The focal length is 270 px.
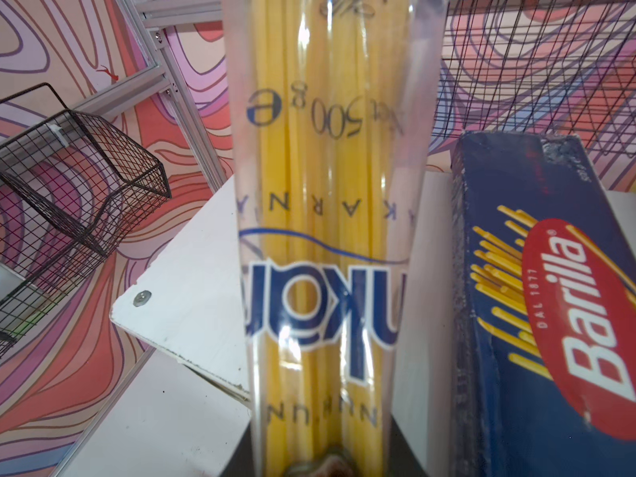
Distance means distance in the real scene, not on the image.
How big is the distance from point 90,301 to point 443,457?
1.971 ft

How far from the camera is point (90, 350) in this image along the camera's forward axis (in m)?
0.50

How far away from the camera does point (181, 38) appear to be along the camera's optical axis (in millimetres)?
465

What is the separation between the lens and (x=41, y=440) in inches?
18.03

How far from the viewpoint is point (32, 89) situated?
1.119ft

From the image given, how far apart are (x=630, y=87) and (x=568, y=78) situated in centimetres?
5.9

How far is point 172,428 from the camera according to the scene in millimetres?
452

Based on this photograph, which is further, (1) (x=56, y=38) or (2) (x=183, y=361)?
(1) (x=56, y=38)

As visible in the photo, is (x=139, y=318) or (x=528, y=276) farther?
(x=139, y=318)

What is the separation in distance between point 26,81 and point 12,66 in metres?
0.02

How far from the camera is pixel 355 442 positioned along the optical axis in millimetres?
58

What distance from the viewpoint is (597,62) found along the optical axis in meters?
0.29

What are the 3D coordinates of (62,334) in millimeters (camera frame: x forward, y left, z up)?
(458, 440, -154)

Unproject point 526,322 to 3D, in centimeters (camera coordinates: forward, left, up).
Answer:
(10.3, -8.0, -3.0)

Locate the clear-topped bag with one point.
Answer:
(330, 215)

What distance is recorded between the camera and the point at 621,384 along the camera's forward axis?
84mm

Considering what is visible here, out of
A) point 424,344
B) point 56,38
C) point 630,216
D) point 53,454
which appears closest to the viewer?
point 424,344

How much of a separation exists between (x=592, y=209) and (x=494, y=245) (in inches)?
2.10
